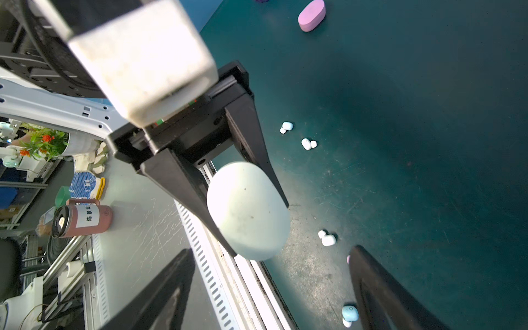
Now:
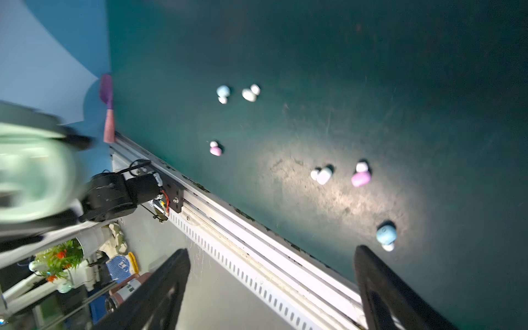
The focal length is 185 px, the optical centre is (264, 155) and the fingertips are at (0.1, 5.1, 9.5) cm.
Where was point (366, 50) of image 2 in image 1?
[406, 181]
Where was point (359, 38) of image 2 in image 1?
[406, 170]
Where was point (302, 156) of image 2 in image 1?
[318, 214]
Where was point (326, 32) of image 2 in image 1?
[386, 148]
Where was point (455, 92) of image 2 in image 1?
[446, 250]
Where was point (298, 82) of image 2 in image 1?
[348, 163]
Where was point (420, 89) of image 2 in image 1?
[426, 231]
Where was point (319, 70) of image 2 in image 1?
[367, 167]
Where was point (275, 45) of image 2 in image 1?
[346, 127]
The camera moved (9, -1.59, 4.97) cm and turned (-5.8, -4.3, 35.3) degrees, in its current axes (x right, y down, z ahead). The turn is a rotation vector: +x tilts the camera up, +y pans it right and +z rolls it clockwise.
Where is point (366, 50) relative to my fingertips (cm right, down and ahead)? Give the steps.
Match in image 1: (406, 181)
Lens distortion: small
Corrected for the turn = (406, 181) rotated by (5.8, 4.3, -35.3) degrees = (413, 67)
Disparity in x = 413 - 366 = 47 px
Pixels from centre = 413 - 264 = 149 px
Depth = (focal length * move right - pixels from centre * move ahead) / disparity = (185 * 9 - 149 * 4.97) / 47 = (1665 - 740.53) / 47 = 924.47 / 47 = 19.7 cm
Right of the camera ~ 10.9 cm
Down from the camera ~ -10.4 cm
From the fingertips = (right, down, depth) - fingertips = (10.9, -10.4, 19.7) - (0.1, 5.1, 9.5) = (10.8, -15.5, 10.2) cm
Would closing now pinch that exact spot? no
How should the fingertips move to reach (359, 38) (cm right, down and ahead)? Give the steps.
Match in image 1: (406, 170)
Lens distortion: small
Corrected for the turn = (406, 170) rotated by (5.8, 4.3, -35.3) degrees = (407, 56)
Disparity in x = 407 - 359 = 48 px
Pixels from centre = 407 - 264 = 143 px
Depth = (focal length * move right - pixels from centre * move ahead) / disparity = (185 * 9 - 143 * 4.97) / 48 = (1665 - 710.71) / 48 = 954.29 / 48 = 19.9 cm
Right of the camera ~ 10.3 cm
Down from the camera ~ -11.7 cm
From the fingertips = (right, down, depth) - fingertips = (10.3, -11.7, 19.9) - (0.1, 5.1, 9.5) = (10.2, -16.8, 10.4) cm
Would closing now pinch that exact spot? no
